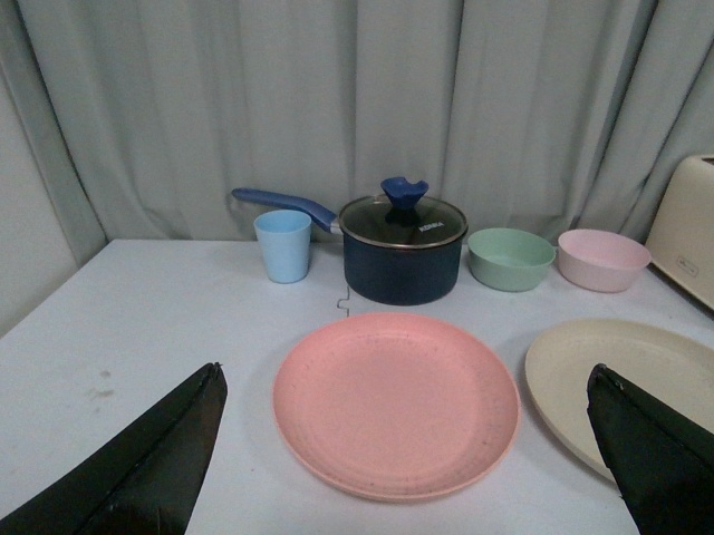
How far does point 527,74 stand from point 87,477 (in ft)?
1.997

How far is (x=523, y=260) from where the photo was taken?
0.657m

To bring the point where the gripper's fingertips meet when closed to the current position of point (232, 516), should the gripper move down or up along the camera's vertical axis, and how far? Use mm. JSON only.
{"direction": "down", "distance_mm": 166}

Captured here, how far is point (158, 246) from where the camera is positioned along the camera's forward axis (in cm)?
71.2

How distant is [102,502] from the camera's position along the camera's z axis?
0.203ft

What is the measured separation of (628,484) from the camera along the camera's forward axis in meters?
0.086

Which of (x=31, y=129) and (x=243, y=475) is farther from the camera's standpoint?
(x=31, y=129)

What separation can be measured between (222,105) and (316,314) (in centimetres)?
30.7

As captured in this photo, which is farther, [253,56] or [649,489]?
[253,56]

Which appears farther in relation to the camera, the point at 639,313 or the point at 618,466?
the point at 639,313

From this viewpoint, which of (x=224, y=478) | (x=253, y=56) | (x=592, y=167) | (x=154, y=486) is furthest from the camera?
(x=592, y=167)

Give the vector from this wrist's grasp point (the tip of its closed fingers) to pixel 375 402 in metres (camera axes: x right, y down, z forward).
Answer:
(0.009, 0.105, 0.332)

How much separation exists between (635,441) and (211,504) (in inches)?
13.68

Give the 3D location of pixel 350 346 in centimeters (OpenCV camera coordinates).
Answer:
(-0.6, 8.1, 49.8)

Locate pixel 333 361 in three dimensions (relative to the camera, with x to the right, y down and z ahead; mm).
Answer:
(-25, 94, 478)

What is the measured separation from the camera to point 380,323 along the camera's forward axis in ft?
1.692

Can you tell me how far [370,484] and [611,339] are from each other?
0.320 m

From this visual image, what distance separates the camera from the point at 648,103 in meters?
0.568

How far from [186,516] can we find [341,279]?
0.547 meters

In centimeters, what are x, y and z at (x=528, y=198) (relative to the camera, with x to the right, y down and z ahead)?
(25.6, -11.2, 66.3)

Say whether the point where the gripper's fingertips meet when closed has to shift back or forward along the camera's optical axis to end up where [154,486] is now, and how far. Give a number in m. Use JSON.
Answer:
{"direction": "back", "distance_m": 0.029}

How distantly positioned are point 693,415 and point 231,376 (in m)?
0.452

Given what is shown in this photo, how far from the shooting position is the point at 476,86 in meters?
0.554

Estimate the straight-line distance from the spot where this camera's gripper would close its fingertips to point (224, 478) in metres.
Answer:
0.327

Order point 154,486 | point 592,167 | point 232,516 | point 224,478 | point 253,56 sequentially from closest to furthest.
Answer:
1. point 154,486
2. point 232,516
3. point 224,478
4. point 253,56
5. point 592,167

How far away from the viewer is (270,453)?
1.285 ft

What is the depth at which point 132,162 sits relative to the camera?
0.642 m
